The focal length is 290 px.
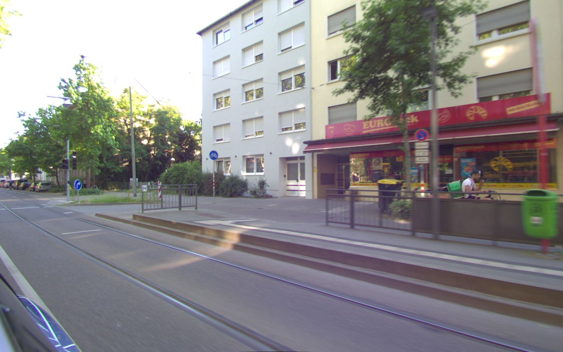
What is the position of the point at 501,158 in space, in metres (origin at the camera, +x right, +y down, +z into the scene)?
(9.70, -0.68, 12.64)

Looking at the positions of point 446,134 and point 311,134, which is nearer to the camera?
point 446,134

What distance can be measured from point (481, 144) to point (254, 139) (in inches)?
568

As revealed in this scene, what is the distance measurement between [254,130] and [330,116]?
6808mm

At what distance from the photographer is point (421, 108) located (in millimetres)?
14981

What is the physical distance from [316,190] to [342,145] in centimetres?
380

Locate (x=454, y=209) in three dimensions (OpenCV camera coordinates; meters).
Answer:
(3.51, 0.66, 5.78)

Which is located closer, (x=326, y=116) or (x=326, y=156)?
(x=326, y=116)

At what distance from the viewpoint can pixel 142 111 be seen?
49.2m

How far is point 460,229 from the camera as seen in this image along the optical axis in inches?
225

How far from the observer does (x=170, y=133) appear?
46.5 meters

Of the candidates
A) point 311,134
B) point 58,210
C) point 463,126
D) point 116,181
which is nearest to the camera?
point 463,126

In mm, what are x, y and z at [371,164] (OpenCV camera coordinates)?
(5710, -610, 17619)

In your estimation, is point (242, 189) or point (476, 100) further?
point (242, 189)

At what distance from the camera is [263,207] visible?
1552 cm

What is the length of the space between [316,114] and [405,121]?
8365 mm

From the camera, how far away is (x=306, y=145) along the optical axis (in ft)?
63.2

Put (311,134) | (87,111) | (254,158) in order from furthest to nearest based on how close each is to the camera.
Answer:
(87,111)
(254,158)
(311,134)

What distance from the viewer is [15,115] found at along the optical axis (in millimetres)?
50100

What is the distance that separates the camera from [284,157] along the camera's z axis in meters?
20.9

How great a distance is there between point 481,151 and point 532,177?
374 cm

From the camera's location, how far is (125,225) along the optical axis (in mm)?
9577

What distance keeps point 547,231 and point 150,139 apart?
5108 cm
